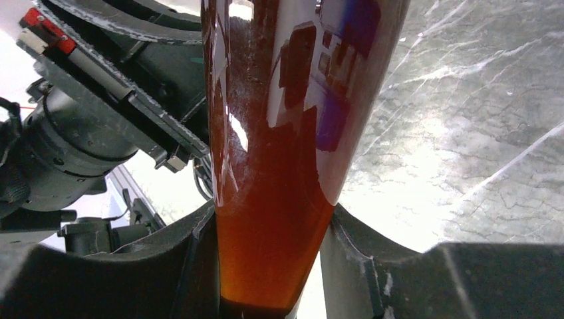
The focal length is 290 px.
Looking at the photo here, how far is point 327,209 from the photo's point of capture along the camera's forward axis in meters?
0.103

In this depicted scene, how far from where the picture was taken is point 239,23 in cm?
7.5

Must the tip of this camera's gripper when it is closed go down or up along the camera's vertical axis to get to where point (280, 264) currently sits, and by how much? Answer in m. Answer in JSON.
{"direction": "down", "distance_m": 0.021}

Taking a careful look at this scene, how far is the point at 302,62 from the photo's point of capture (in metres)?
0.077

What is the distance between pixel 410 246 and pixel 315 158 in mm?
172

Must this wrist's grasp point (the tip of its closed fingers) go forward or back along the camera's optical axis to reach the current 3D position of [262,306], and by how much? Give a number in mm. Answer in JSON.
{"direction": "back", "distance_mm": 32}

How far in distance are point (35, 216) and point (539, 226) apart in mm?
323

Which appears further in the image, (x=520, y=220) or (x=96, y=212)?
(x=96, y=212)

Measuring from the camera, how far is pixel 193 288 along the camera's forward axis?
80 millimetres

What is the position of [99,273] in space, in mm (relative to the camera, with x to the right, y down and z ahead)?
(-29, 18, 44)

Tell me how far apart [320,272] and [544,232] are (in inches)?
6.94

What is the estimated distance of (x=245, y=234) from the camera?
0.100 metres

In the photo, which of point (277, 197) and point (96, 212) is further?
point (96, 212)

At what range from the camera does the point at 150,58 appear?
0.471 ft

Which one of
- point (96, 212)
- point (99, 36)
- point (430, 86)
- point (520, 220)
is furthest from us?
point (96, 212)

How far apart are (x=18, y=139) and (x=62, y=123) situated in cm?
3.2

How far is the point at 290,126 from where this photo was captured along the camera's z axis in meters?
0.084

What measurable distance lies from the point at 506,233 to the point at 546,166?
47 mm

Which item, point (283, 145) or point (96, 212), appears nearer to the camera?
point (283, 145)

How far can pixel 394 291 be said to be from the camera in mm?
48

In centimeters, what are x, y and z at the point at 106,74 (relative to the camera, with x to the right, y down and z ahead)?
(-8.7, -4.0, 13.7)

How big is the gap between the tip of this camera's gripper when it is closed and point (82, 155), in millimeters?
114

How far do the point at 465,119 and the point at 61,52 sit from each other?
0.778 feet

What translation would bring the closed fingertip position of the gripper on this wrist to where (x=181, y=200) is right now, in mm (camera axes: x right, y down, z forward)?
(-166, 50, 320)

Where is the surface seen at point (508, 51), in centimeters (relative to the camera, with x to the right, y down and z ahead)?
(14.1, -6.8, 18.2)

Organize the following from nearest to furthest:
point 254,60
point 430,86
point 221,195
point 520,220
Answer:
1. point 254,60
2. point 221,195
3. point 520,220
4. point 430,86

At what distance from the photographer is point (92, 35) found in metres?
0.130
